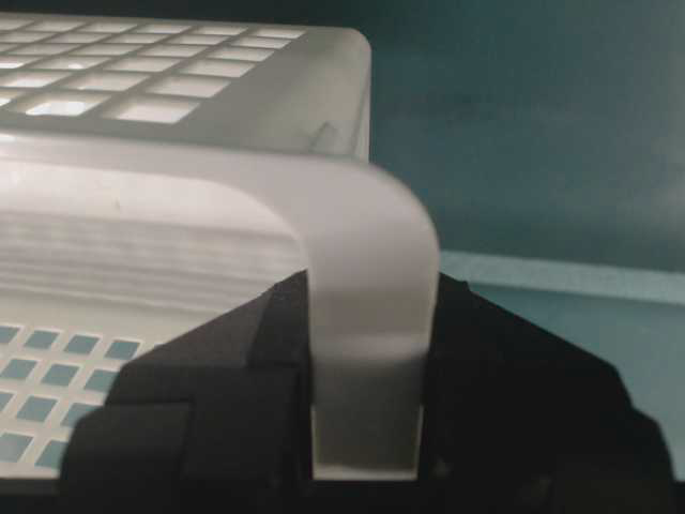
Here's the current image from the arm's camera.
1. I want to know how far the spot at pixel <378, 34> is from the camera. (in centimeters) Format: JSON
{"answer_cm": 20.6}
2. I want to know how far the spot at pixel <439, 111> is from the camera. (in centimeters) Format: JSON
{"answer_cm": 21.5}
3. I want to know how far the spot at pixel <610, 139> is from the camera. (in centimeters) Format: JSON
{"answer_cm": 21.0}
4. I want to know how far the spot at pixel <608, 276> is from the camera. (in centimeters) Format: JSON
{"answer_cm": 23.6}
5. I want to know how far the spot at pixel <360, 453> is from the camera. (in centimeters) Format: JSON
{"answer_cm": 12.0}
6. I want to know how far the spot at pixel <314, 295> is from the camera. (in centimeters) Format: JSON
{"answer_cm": 10.5}
